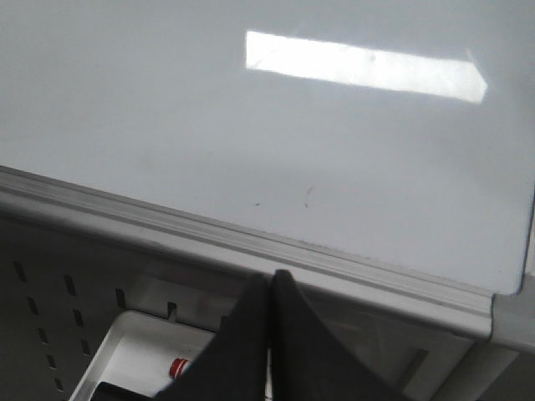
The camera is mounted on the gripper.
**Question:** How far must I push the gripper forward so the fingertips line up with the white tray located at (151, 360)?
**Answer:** 0.143 meters

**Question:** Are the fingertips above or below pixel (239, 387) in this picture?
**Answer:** Above

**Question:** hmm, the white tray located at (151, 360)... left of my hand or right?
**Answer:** Left

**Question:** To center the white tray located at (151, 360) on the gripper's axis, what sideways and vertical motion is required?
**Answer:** Left 0.086 meters, down 0.152 meters

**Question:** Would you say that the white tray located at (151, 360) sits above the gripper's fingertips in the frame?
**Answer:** No

